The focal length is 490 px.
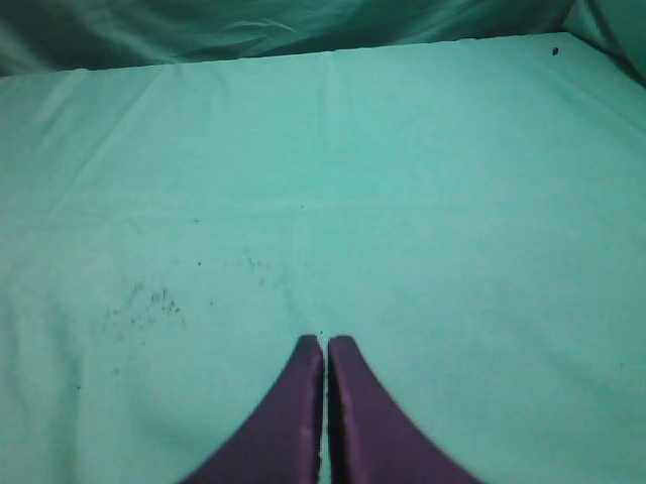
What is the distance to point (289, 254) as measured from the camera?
14.08 inches

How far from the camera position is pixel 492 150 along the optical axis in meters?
0.432

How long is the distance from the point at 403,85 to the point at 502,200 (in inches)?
8.99

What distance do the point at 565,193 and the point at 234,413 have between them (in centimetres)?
28.4

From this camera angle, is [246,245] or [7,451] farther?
[246,245]

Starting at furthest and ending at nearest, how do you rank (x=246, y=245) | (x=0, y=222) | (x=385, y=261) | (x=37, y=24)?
(x=37, y=24)
(x=0, y=222)
(x=246, y=245)
(x=385, y=261)

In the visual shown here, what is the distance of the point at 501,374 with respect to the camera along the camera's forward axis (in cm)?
26.4

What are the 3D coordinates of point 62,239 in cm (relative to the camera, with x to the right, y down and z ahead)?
(-21.1, 1.2, 40.1)

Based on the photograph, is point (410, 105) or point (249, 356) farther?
point (410, 105)

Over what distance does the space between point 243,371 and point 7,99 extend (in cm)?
58.2

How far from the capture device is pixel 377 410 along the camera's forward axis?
82 millimetres

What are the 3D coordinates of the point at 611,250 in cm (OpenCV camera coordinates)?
(18.6, 1.7, 32.5)

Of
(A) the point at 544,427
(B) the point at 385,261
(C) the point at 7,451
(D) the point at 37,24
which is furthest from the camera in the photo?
(D) the point at 37,24

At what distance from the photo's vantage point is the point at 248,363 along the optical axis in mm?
287

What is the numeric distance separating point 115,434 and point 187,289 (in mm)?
103

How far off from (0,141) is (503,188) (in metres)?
0.534

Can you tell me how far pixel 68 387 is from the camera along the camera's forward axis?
288 millimetres

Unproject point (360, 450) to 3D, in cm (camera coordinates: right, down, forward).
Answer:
(0.5, 3.2, 7.0)

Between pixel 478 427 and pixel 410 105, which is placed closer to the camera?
pixel 478 427

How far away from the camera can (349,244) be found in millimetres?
359

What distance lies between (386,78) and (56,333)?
424 millimetres

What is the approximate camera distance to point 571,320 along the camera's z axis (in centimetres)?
28.6

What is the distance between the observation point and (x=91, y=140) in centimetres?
53.5
